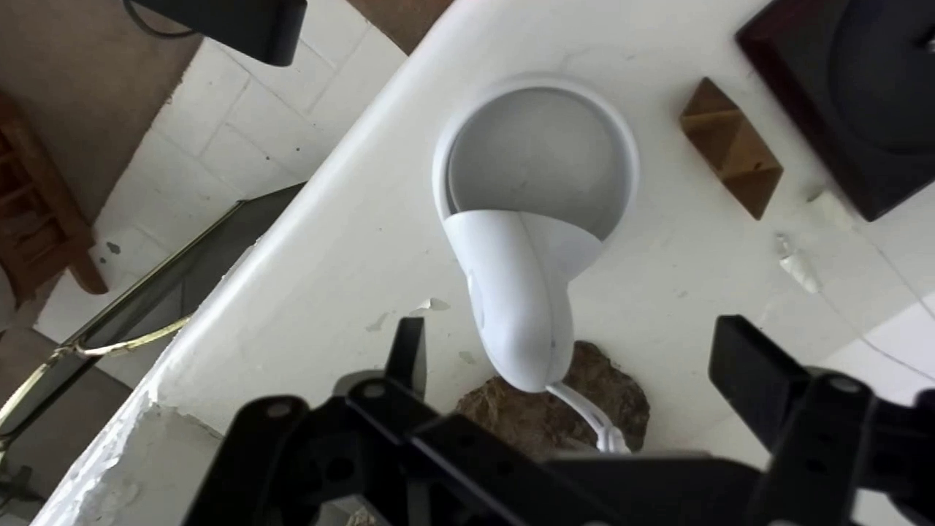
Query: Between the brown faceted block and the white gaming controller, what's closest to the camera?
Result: the white gaming controller
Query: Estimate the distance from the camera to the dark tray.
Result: about 234 millimeters
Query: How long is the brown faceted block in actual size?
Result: about 59 millimeters
